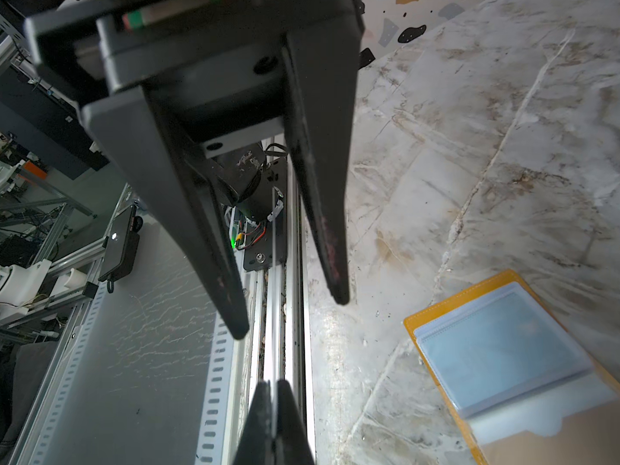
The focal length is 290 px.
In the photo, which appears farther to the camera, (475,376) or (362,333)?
(362,333)

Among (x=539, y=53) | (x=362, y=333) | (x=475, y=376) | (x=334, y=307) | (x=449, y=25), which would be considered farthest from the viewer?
(x=449, y=25)

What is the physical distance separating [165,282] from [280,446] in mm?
498

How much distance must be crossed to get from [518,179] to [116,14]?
1.197 feet

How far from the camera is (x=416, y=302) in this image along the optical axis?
307mm

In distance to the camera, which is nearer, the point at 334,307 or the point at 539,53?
the point at 334,307

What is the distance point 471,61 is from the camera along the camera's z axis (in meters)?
0.44

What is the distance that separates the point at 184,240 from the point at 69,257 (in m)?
0.86

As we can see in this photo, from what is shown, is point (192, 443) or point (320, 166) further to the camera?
point (192, 443)

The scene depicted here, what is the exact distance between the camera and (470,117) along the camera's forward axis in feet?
1.28

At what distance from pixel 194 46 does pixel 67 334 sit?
0.74 meters

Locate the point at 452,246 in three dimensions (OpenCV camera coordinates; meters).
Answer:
(0.142, 0.013, 0.321)

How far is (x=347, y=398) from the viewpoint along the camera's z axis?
289mm

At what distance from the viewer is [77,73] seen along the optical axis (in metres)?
0.08

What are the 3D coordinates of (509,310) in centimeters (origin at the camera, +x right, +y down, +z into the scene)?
(16.0, 5.9, 26.2)

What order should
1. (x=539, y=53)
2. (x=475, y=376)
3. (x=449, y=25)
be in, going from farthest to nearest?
(x=449, y=25)
(x=539, y=53)
(x=475, y=376)

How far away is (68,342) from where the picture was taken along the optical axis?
54.7 cm

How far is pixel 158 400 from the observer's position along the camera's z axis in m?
0.38

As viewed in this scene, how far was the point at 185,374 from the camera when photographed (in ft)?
1.25

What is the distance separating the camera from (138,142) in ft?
0.24

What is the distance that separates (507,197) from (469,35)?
28.3cm

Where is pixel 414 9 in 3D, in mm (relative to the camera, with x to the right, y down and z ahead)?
(182, -377, 550)
